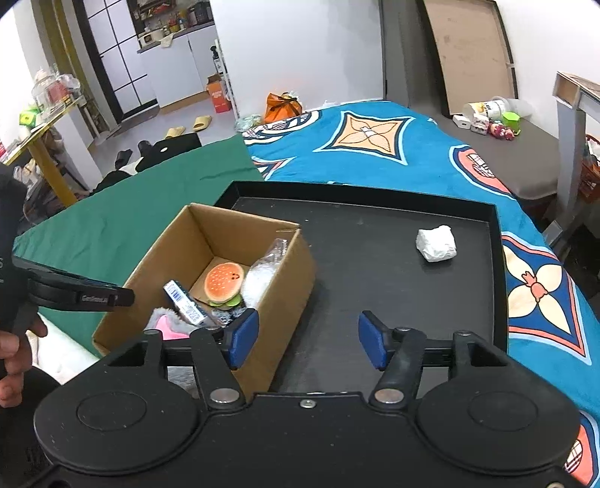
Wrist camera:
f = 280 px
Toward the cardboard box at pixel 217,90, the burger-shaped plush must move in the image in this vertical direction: up.
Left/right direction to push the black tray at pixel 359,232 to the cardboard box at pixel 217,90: left.
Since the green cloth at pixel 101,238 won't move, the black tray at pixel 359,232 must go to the left in the image to meet it.
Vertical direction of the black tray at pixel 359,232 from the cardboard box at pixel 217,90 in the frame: down
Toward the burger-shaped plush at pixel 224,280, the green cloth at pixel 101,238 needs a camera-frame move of 14.2 inches right, 2.3 inches down and 7.5 inches back.
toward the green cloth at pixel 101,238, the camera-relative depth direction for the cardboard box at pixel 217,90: closer
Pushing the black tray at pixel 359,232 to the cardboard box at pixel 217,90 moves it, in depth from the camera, farther
